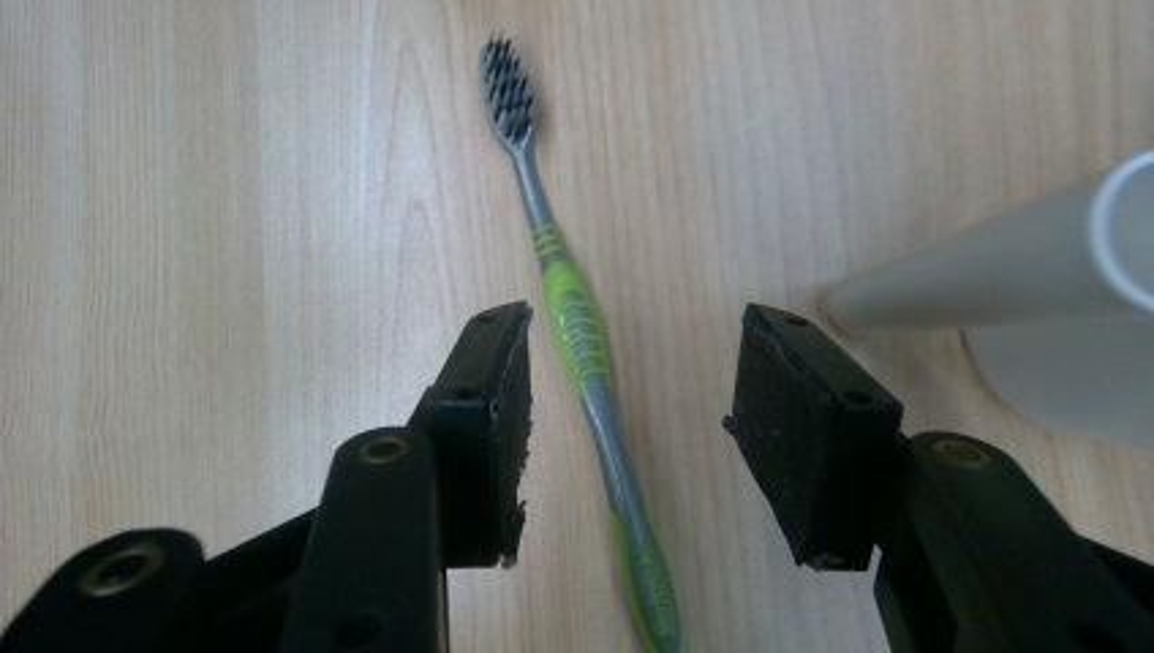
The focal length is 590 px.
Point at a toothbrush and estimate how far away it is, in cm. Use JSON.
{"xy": [578, 333], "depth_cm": 16.1}
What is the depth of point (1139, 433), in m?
0.14
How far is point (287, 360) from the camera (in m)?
0.17
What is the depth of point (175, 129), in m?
0.18
